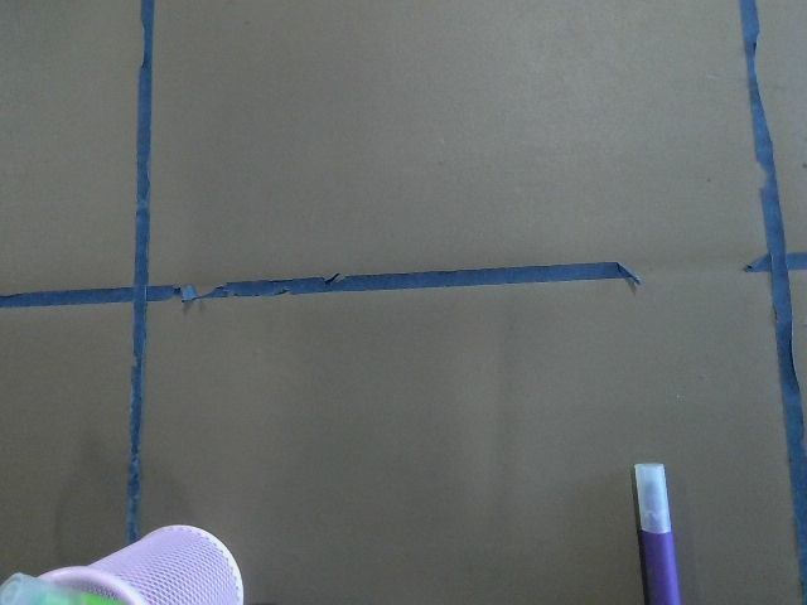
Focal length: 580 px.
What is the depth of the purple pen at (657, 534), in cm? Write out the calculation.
True size ≈ 1.6 cm
Opposite edges: (639, 536), (670, 533)
Size in pixels = √((670 - 639)² + (536 - 533)²) = 31 px
Distance from the camera = focal length · true size / size in pixels = 580 · 1.6 / 31 = 29.9 cm
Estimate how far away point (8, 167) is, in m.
0.41
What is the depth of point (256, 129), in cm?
39.3
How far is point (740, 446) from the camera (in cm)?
33.1
